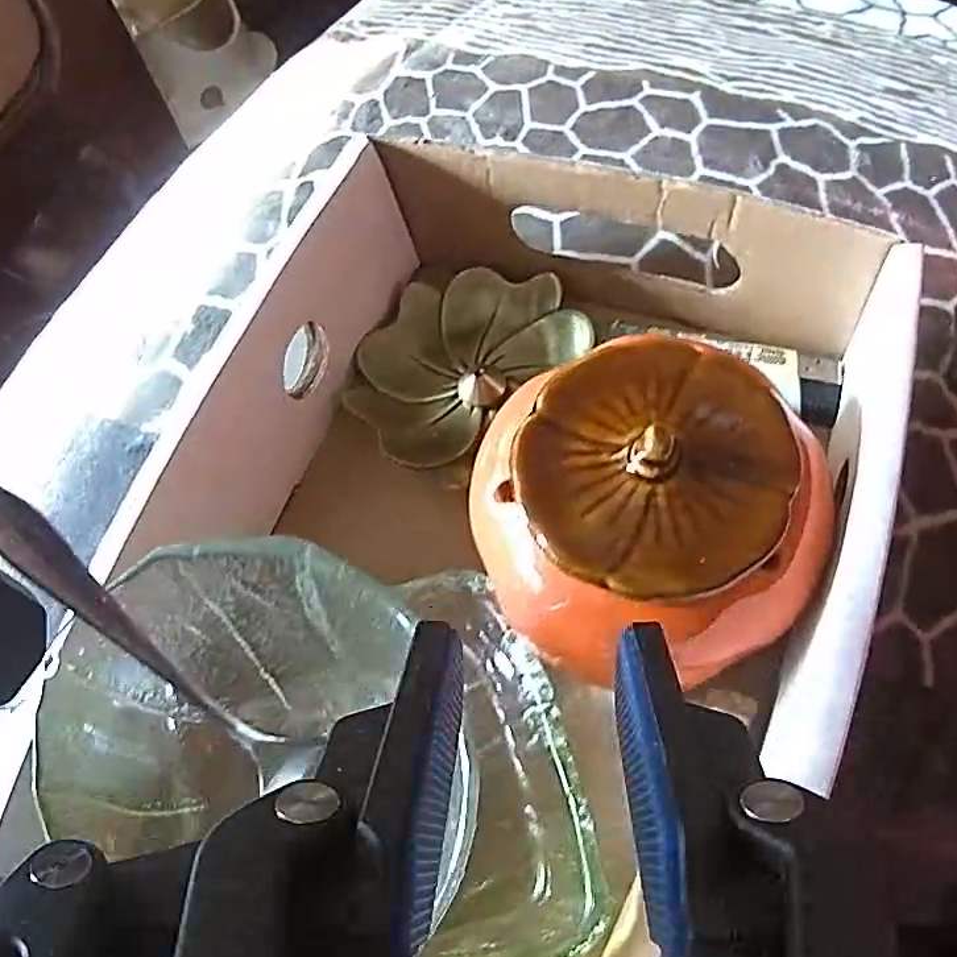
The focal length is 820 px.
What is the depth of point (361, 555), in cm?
24.8
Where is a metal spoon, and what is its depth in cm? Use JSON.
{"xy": [78, 592], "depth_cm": 14.9}
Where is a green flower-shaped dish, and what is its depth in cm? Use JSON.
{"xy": [460, 368], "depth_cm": 27.5}
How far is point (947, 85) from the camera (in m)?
0.332
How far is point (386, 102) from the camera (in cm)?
36.0
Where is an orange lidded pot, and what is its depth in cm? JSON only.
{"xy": [651, 506], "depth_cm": 17.6}
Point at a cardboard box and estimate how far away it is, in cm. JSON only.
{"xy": [223, 440], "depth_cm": 21.8}
